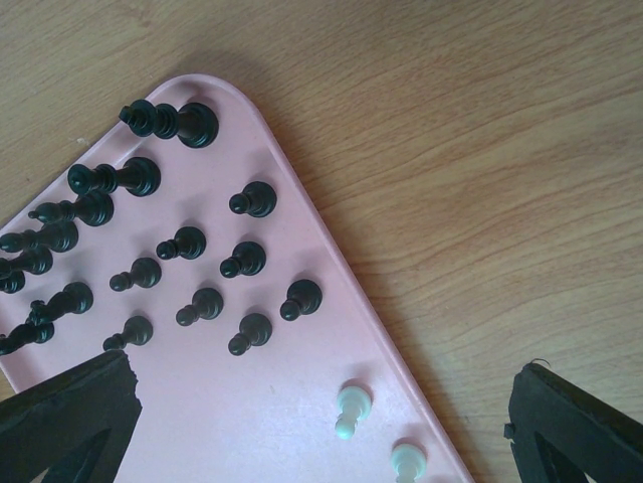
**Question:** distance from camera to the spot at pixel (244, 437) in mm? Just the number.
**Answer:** 204

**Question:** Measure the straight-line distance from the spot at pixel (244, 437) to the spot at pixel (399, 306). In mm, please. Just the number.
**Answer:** 110

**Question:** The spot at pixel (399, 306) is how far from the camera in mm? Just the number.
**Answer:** 169

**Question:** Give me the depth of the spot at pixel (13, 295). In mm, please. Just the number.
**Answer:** 232

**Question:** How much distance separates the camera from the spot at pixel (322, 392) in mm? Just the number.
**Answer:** 186

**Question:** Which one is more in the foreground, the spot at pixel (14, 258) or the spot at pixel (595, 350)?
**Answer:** spot at pixel (595, 350)

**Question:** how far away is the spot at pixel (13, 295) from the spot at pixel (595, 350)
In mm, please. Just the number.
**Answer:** 301

